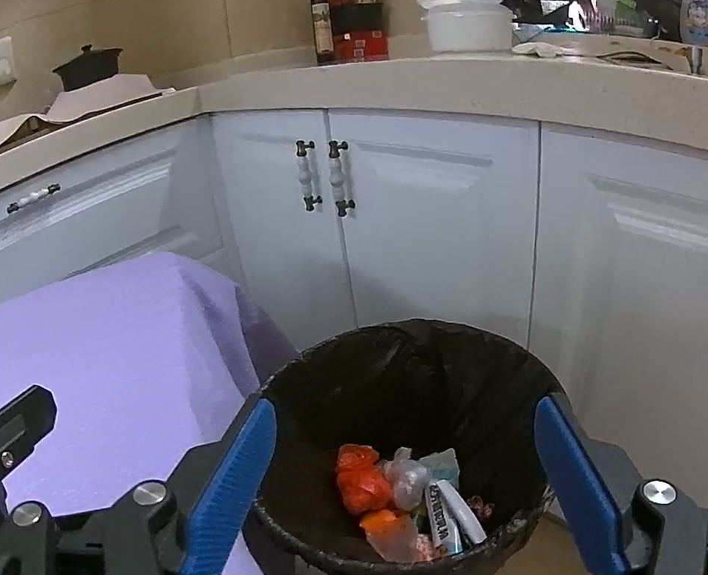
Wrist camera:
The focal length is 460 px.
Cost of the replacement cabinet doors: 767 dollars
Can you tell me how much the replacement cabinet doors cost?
The replacement cabinet doors cost 767 dollars.

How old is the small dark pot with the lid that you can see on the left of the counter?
Can't tell from the photo.

The spot at (595, 297) and the spot at (382, 18): which is further from the camera?
The spot at (382, 18) is further.

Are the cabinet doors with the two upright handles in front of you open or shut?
They're shut.

Where along the depth axis is the round black-lined bin located at (332, 372), counting from the camera? A rough figure will do.
About 18 inches from the camera.

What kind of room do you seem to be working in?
It looks like a kitchen.

